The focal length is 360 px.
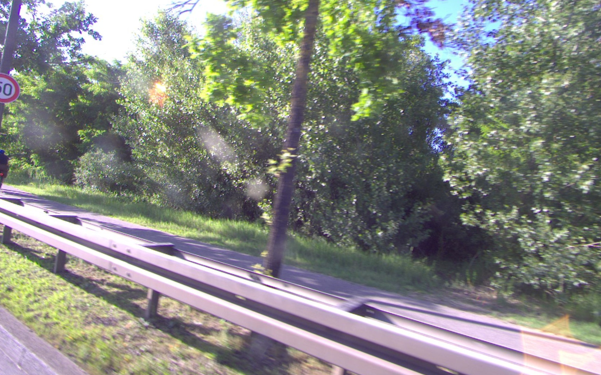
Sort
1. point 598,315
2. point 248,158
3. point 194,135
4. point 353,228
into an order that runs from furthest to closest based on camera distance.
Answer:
1. point 194,135
2. point 248,158
3. point 353,228
4. point 598,315

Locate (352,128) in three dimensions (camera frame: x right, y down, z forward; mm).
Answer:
(1485, -1641, 10396)

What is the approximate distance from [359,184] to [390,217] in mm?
1177

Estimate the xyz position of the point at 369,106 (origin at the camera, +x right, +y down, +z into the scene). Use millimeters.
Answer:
(835, -943, 4388)

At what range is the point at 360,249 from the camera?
823cm

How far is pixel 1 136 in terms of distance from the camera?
2586 cm

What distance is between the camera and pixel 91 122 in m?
25.2

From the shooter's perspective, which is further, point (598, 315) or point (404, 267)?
point (404, 267)

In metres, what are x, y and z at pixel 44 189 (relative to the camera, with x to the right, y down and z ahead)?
(-14.10, 0.12, 19.91)

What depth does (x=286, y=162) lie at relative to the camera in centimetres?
318

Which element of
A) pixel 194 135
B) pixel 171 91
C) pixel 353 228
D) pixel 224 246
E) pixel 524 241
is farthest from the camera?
pixel 194 135

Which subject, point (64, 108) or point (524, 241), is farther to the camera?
point (64, 108)

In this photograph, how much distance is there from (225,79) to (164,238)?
5.60 metres

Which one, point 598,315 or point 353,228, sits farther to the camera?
point 353,228

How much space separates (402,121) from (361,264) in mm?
3894

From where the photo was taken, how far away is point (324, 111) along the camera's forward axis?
363 inches

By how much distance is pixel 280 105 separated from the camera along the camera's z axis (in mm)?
9519

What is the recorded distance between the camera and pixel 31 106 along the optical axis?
25.3 m

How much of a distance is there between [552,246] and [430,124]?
4936mm

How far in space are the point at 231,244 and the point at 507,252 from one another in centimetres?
600

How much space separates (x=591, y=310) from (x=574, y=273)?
23.2 inches

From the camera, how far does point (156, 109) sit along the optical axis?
12097mm

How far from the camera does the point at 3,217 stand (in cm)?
485
